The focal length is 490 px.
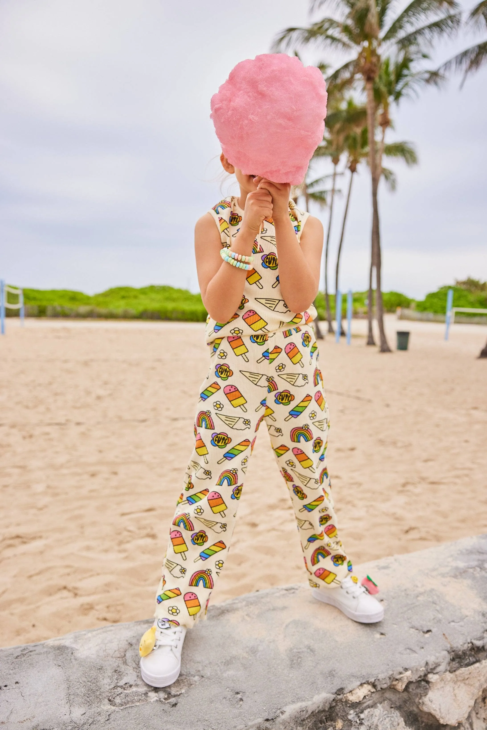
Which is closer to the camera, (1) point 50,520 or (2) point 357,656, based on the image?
(2) point 357,656

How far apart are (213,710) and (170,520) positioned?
1.78 metres

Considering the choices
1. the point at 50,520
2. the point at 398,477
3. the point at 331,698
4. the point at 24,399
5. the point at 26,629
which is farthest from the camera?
the point at 24,399

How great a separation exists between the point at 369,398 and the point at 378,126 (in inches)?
529

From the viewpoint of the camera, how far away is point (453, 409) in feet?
20.9

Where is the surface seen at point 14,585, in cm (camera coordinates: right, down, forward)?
(-108, 104, 230)

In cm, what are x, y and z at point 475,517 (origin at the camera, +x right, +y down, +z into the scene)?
(149, 98, 312)

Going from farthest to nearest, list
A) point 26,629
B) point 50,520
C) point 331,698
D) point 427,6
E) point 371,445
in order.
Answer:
point 427,6 → point 371,445 → point 50,520 → point 26,629 → point 331,698

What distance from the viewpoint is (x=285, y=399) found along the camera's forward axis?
4.75ft

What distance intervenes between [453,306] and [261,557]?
1450 inches

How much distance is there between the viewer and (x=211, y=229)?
1.43 m

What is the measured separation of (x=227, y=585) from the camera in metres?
2.34

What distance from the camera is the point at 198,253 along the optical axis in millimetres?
1443

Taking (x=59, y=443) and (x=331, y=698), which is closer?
(x=331, y=698)

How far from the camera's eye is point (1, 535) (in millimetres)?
2766

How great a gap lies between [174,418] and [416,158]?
57.4ft

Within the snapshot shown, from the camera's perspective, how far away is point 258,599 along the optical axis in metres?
1.82

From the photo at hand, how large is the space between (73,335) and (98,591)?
48.0 ft

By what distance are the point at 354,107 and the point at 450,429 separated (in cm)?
1590

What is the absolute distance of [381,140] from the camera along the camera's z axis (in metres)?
15.9

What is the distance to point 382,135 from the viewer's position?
49.8ft

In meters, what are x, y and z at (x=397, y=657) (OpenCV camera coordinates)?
(0.47, 0.90, 1.49)

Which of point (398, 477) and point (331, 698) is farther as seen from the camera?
point (398, 477)
